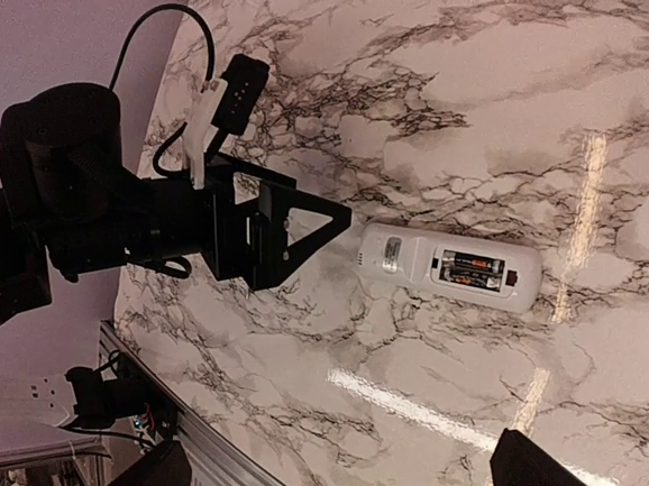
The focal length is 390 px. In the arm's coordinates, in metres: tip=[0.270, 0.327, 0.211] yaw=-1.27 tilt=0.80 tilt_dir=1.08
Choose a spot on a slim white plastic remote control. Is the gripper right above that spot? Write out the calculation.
Slim white plastic remote control: pixel (491, 274)
Spot straight below the gripper: (501, 354)
Offset right in the image ≈ -0.003 m
Offset up in the image ≈ 0.057 m
Image right, in the arm's axes = (cos(yaw), sin(yaw)) = (cos(-1.27), sin(-1.27)) = (0.296, -0.955)
Image up, in the arm's axes = (-sin(yaw), cos(yaw)) = (0.955, 0.296)
Move = offset right × image right + offset up × image up = -0.003 × (0.296, -0.955) + 0.057 × (0.955, 0.296) = (0.054, 0.020) m
New position = tip + move = (0.270, 0.327) + (0.054, 0.020) = (0.324, 0.347) m
Length of the move = √(0.054² + 0.020²) = 0.058 m
Lined up (within 0.02 m)? 0.058 ≥ 0.02, so no
